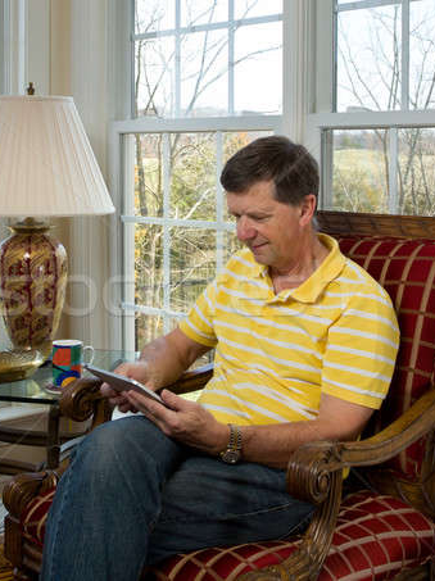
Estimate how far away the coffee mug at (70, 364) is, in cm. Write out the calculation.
Endpoints: (60, 339), (60, 390)
Physical size ≈ 15.0 cm
Size in the image = 390 - 339 = 51 px
Focal length ≈ 860 px
Distance = focal length * physical size / size in the image = 860 * 15.0 / 51 = 252.9 cm
